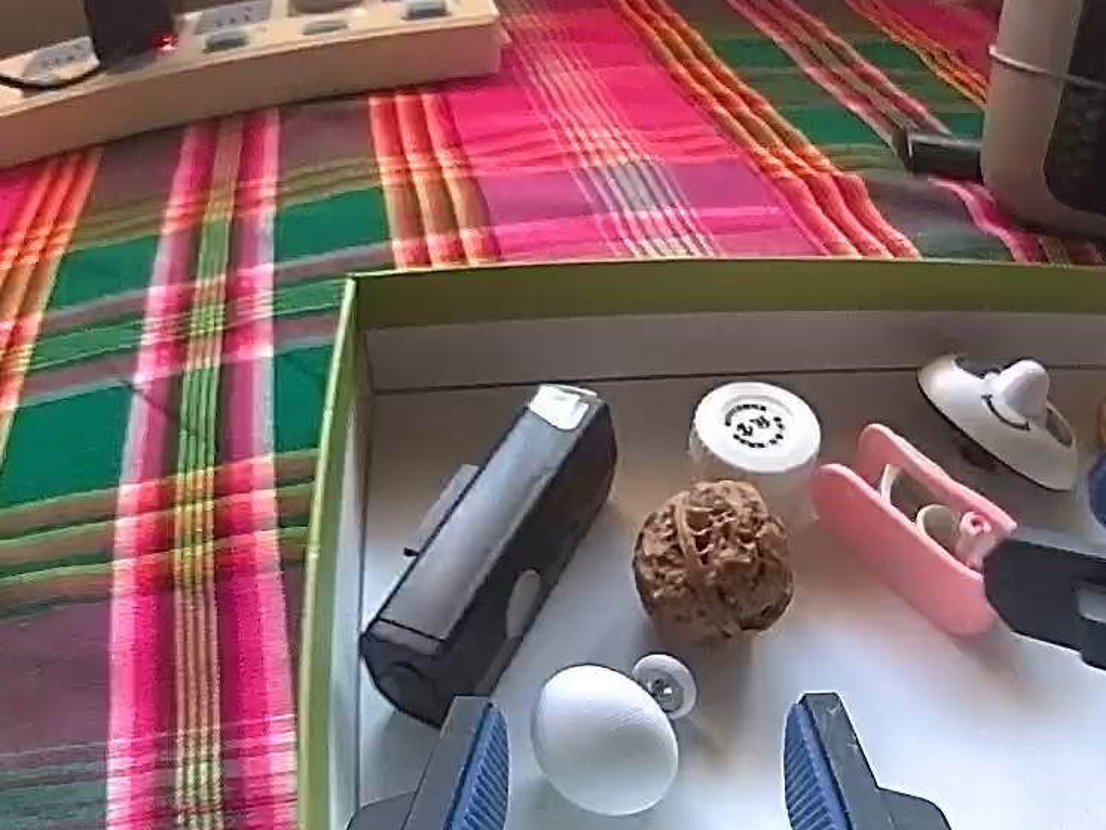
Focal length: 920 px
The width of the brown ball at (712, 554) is 2.8 cm.
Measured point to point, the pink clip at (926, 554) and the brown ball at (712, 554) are 4.7 cm apart.
